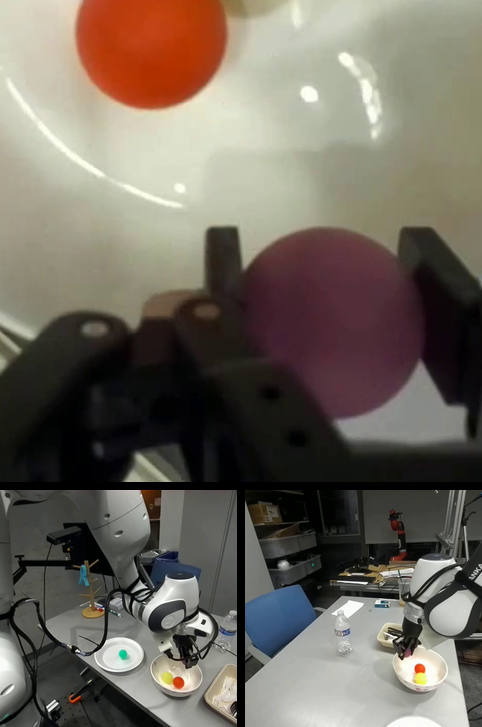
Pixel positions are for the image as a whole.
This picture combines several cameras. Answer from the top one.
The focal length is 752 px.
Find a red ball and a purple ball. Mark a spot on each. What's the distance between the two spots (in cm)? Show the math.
Red ball: pixel (151, 32), depth ≈ 18.6 cm
Purple ball: pixel (332, 326), depth ≈ 14.0 cm
Gap in the image plane ≈ 7.3 cm
Depth gap = 18.6 - 14.0 = 4.6 cm
Straight-line distance = √(gap in the image plane² + depth gap²) = √(7.3² + 4.6²) = 8.6 cm
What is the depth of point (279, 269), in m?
0.150
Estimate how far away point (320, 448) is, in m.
0.087
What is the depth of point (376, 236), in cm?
20.9
